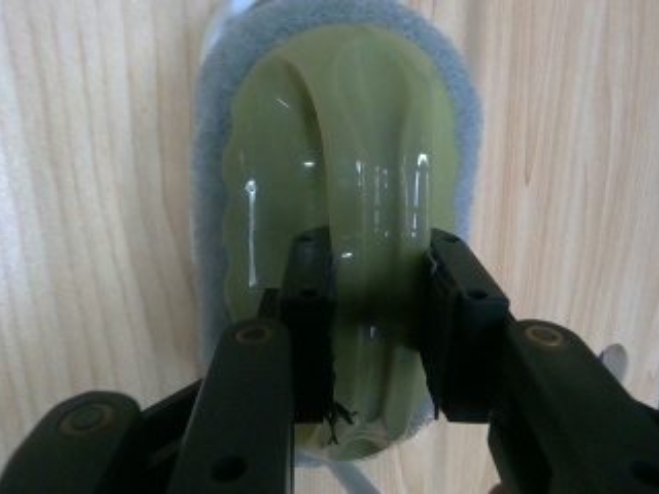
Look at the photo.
Q: Next: the brass-ringed pivot located at (256, 334) or the spot at (81, 71), which is closer to the camera?
A: The brass-ringed pivot located at (256, 334)
Q: Next: the spot at (270, 151) or the spot at (25, 68), which is closer to the camera?
A: The spot at (270, 151)
Q: Next: the spot at (314, 138) or the spot at (598, 194), which is closer to the camera?
A: The spot at (314, 138)
Q: Next: the spot at (565, 153) or the spot at (598, 315), which is closer to the camera?
A: The spot at (565, 153)
Q: Next, the distance between the spot at (598, 315) and the brass-ringed pivot located at (256, 334). In mm, please. No need to be exact. Write numbers in words.
A: Two hundred eighty-three millimetres
Q: What distance is there between the spot at (81, 71) and the spot at (25, 68) in mm? No need to be exact. Write numbers in words.
A: Thirteen millimetres
